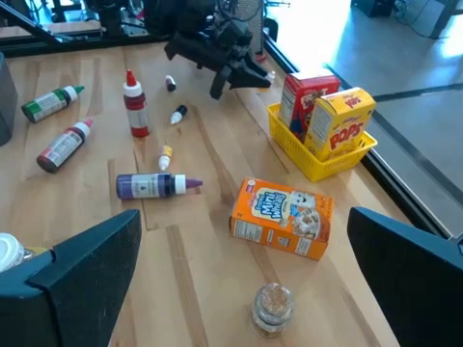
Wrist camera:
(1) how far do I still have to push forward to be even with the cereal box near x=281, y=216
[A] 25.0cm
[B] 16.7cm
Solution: A
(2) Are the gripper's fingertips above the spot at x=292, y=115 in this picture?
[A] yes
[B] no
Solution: B
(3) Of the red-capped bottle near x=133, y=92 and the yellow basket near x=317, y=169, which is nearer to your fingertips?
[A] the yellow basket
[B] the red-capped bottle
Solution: A
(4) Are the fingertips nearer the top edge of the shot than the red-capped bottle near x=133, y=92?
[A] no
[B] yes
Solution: A
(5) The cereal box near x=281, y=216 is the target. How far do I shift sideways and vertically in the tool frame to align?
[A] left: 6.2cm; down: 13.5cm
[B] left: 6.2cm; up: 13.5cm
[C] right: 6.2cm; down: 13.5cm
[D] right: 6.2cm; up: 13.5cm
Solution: C
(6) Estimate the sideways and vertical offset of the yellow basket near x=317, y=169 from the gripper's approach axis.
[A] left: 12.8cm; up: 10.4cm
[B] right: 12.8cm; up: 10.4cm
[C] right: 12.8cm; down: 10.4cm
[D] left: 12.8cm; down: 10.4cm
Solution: C
